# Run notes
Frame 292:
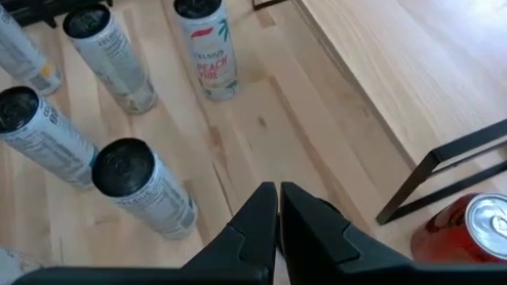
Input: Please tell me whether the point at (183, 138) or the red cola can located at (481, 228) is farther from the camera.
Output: The point at (183, 138)
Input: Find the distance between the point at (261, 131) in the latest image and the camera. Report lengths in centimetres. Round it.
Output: 46 centimetres
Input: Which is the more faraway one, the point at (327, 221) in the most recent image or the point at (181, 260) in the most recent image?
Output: The point at (181, 260) in the most recent image
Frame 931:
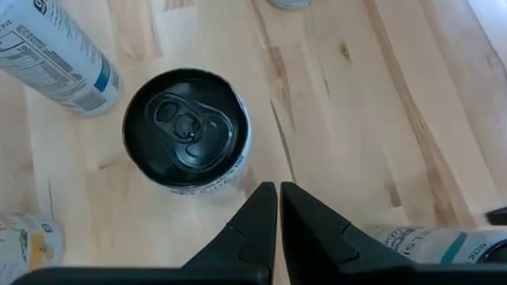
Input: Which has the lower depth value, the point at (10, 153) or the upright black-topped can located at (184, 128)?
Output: The upright black-topped can located at (184, 128)
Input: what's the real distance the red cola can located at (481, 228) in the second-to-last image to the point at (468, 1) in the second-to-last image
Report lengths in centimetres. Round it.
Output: 23 centimetres
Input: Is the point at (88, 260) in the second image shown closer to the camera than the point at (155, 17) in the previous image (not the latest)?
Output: Yes
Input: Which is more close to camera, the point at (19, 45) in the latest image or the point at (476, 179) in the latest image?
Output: The point at (19, 45) in the latest image
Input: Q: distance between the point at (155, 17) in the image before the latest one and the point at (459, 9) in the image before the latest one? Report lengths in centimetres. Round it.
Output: 46 centimetres
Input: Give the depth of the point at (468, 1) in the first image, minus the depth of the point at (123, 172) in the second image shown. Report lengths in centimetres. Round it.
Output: 5 centimetres
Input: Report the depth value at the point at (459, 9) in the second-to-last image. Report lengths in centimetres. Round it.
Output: 34 centimetres
